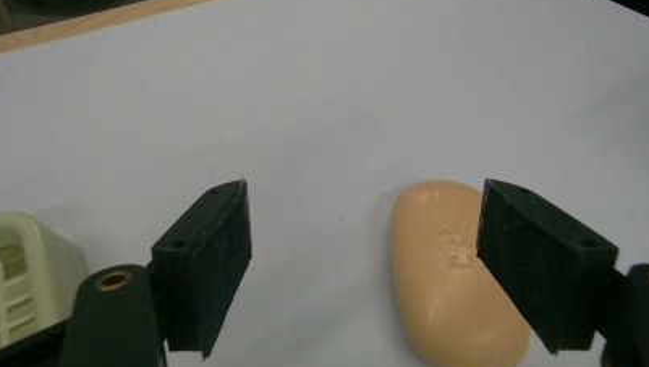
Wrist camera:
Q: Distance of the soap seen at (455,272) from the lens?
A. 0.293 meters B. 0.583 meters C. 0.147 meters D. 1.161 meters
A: C
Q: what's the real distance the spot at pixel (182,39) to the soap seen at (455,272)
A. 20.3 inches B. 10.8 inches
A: B
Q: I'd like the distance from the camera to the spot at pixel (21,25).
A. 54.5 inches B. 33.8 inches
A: A
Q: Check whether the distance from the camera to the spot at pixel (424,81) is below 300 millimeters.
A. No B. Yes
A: B
